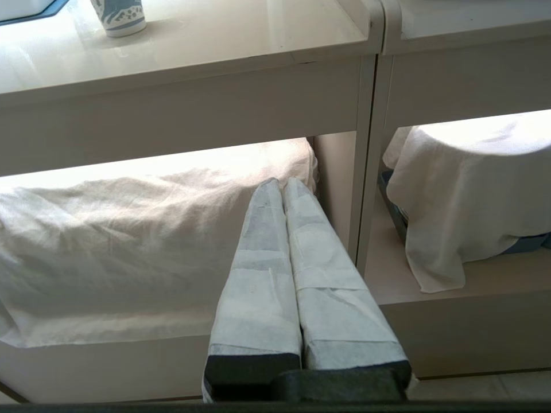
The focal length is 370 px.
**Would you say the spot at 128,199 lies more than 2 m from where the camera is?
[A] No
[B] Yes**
A

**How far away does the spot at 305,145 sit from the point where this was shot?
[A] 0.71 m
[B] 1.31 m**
A

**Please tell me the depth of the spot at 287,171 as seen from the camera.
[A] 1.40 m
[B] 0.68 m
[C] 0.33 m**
B

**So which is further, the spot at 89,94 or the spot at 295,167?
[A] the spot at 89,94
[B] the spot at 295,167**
B

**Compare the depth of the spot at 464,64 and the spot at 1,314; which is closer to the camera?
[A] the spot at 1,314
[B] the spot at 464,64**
B

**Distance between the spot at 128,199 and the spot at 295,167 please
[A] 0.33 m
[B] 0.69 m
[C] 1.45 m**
A

